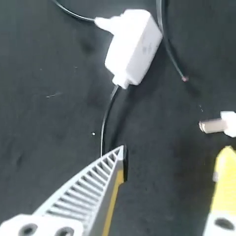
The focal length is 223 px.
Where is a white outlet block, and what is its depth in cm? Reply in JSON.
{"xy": [133, 46], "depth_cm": 16.2}
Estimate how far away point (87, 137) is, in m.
0.186
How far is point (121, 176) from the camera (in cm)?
11.6
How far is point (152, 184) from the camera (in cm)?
16.0
